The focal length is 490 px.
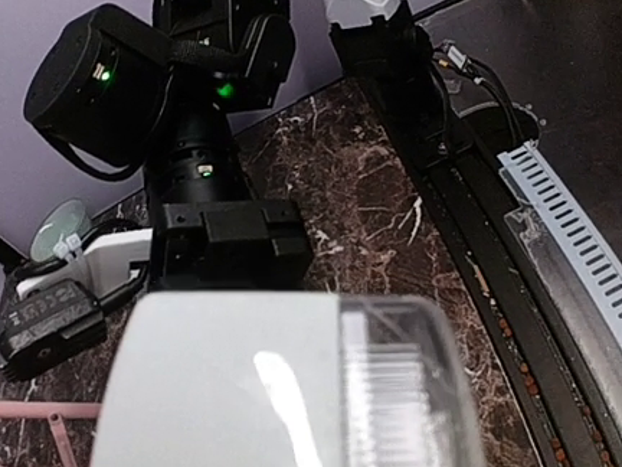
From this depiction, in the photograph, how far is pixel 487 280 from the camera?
406mm

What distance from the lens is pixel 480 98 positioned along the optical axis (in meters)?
0.526

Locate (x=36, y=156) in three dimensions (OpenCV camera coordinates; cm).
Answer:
(-45.9, -13.3, 73.7)

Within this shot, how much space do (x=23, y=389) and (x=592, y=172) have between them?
0.739m

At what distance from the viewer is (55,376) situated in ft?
1.868

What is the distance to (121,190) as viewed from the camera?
806mm

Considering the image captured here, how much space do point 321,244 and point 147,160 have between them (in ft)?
0.908

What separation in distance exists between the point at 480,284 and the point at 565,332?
8.8 cm

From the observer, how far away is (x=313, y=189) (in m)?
0.564

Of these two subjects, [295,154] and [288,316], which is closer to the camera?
[288,316]

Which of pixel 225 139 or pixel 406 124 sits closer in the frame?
pixel 225 139

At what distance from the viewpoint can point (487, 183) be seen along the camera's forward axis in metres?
0.462

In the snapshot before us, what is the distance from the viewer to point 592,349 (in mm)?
325

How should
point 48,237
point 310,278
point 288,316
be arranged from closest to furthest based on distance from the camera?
1. point 288,316
2. point 310,278
3. point 48,237

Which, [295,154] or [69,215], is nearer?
[295,154]

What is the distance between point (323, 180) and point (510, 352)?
0.295 m

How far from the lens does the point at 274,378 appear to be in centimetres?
6.5

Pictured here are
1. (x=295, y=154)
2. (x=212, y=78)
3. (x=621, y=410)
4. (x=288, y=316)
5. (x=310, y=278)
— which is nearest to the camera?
(x=288, y=316)

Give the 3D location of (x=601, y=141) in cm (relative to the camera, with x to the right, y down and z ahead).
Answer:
(28.7, -9.1, 42.6)

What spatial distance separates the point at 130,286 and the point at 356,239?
0.308 meters

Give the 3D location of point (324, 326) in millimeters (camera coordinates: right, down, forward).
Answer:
(2, 13, 71)

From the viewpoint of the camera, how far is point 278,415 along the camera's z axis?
6.1cm

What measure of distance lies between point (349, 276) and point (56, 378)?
1.333 ft
